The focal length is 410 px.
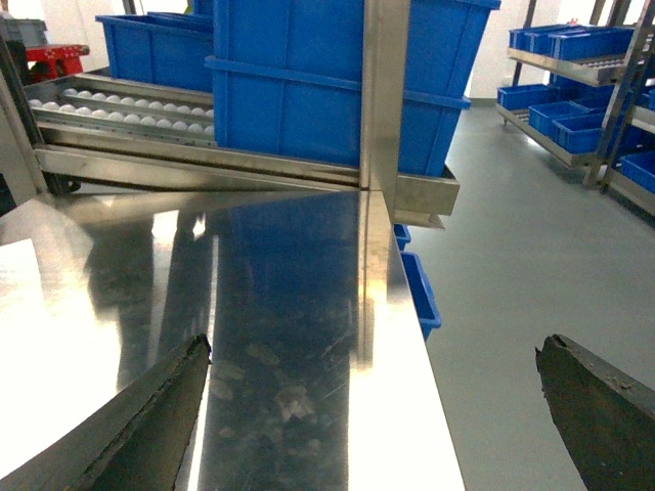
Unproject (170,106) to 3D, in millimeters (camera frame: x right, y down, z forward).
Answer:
(-431, -387, 1072)

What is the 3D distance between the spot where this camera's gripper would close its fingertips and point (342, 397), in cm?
25.8

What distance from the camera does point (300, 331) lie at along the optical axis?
1.351 ft

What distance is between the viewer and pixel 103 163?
0.719 m

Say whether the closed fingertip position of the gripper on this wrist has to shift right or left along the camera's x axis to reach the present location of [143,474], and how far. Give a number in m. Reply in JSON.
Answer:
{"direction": "left", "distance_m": 0.043}

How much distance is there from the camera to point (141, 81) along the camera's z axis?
46.03 inches

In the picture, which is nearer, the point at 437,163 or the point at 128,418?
the point at 128,418

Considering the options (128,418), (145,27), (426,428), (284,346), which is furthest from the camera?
(145,27)

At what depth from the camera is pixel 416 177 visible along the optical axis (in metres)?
0.790

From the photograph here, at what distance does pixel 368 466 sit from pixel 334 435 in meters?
0.035

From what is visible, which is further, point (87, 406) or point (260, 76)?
point (260, 76)

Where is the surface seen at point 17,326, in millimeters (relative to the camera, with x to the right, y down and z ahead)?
(-321, 74, 413)

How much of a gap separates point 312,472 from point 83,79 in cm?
120.9

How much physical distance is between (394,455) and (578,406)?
0.781 ft

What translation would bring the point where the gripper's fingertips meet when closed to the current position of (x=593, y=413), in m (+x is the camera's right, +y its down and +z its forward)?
(0.044, 0.010, -0.018)

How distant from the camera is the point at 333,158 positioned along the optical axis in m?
0.801

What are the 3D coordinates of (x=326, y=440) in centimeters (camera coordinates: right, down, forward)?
(-0.6, 14.0, 30.5)

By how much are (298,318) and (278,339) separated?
0.036 m

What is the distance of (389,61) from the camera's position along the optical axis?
2.043 ft

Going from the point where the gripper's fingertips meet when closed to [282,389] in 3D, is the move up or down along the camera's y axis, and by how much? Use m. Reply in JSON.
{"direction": "down", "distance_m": 0.092}

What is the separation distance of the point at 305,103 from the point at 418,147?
22.7cm

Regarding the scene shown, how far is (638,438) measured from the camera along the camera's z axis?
0.072 m

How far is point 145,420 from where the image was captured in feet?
0.233

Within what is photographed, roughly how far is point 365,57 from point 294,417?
532 millimetres

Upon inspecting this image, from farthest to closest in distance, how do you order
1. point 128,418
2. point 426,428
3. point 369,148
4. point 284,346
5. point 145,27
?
1. point 145,27
2. point 369,148
3. point 284,346
4. point 426,428
5. point 128,418

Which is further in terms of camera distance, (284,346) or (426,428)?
(284,346)

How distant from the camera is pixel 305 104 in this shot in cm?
75.1
